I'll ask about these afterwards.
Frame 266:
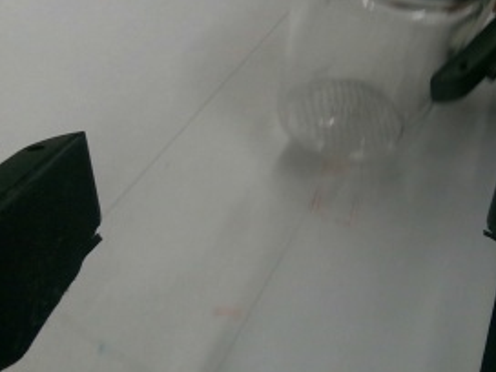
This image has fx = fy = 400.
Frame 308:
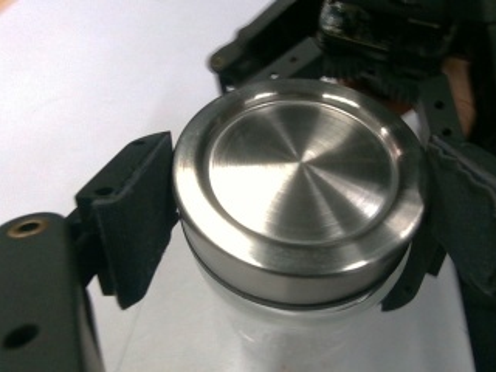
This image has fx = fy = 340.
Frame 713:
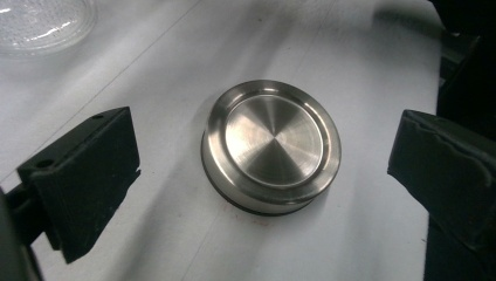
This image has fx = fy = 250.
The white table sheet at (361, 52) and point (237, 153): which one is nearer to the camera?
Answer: Point (237, 153)
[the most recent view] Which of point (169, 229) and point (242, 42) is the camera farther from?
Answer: Point (242, 42)
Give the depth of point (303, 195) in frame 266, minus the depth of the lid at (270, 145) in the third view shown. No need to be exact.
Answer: 4 inches
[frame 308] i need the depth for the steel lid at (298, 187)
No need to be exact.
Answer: 4 inches
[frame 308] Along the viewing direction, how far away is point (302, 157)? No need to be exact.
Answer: 4 inches
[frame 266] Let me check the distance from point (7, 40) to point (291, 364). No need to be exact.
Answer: 11 inches
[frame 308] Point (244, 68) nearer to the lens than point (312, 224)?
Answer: Nope
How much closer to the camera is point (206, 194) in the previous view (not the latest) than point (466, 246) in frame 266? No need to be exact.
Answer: 5 inches
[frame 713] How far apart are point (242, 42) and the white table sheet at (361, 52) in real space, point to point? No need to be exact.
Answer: 4 inches
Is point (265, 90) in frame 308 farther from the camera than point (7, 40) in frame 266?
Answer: Nope
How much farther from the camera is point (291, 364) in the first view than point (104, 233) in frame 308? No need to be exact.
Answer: 4 inches
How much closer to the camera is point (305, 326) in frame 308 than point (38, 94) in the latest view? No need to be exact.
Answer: 2 inches
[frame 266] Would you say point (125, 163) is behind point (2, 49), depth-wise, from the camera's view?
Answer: Nope
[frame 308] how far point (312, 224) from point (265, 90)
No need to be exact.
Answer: 2 inches
